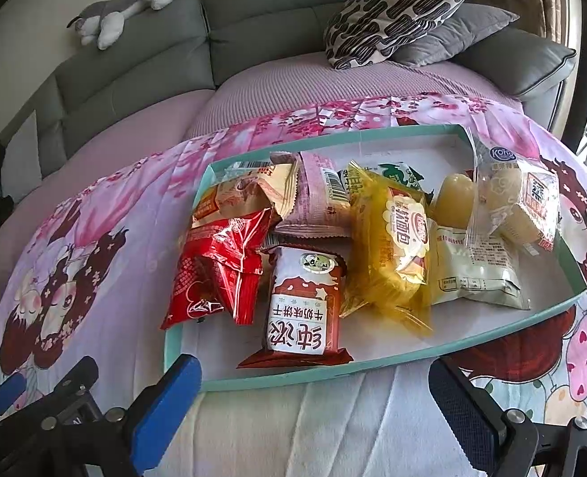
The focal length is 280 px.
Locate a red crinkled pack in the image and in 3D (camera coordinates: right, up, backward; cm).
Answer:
(219,269), at (-3.7, -1.5, -13.5)

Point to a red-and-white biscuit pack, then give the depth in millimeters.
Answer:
(301,305), 148 millimeters

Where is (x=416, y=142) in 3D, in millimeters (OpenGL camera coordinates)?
(137, 114, -279)

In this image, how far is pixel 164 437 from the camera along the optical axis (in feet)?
0.213

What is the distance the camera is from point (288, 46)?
79.9 cm

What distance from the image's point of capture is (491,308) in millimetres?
147

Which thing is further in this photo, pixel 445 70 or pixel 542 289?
pixel 445 70

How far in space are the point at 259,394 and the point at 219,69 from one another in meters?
1.061

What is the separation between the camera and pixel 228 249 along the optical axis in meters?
0.141

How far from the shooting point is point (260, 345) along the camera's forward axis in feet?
0.558

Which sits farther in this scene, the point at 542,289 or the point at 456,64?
the point at 456,64

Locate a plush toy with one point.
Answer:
(130, 6)

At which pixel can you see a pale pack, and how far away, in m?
(472, 265), 0.152 m

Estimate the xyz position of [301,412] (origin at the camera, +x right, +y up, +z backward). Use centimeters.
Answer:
(0.4, -9.9, -13.5)

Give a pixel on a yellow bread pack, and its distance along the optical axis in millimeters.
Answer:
(392, 247), 143 millimeters

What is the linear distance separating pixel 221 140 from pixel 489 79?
640 millimetres

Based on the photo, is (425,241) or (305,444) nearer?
(305,444)

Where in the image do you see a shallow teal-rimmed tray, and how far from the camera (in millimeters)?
(308, 376), 136 millimeters

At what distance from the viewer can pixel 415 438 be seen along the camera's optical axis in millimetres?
109

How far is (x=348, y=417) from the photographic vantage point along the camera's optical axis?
12.8 centimetres

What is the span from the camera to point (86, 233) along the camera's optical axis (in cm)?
33.6

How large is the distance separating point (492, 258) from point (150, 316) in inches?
10.74

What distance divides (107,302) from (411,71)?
66.9 cm
